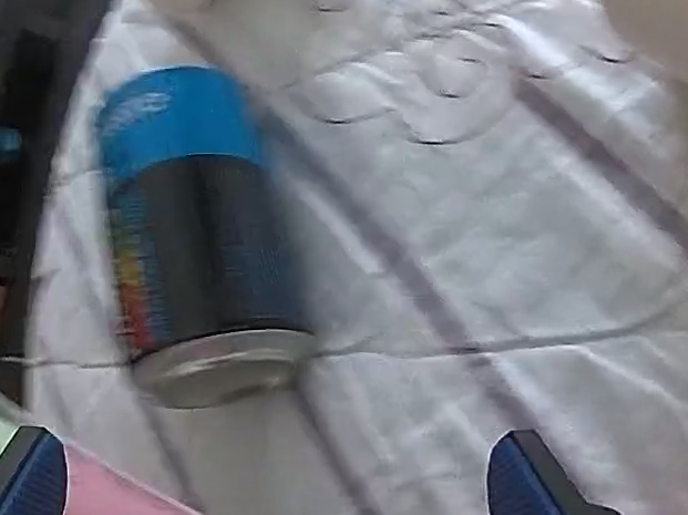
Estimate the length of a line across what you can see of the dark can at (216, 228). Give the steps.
True size ≈ 5.8 cm
Edges: (111, 255), (278, 213)
Apparent size = √((278 − 111)² + (255 − 213)²) = 172 px
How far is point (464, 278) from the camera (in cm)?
20.2
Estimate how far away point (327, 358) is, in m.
0.233
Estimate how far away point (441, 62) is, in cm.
22.1
